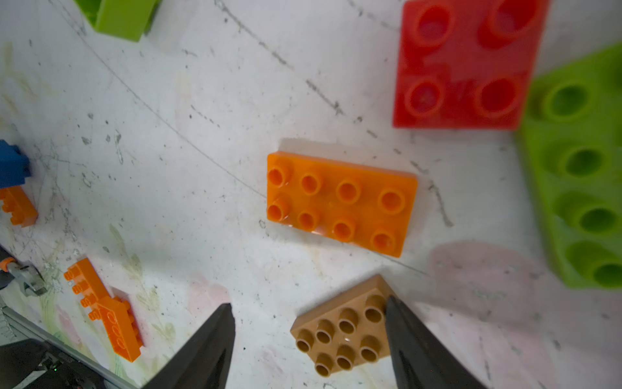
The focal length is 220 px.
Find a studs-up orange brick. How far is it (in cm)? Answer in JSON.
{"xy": [351, 203], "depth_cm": 8.6}
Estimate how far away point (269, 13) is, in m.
0.091
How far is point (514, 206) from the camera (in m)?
0.078
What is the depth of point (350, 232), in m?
0.092
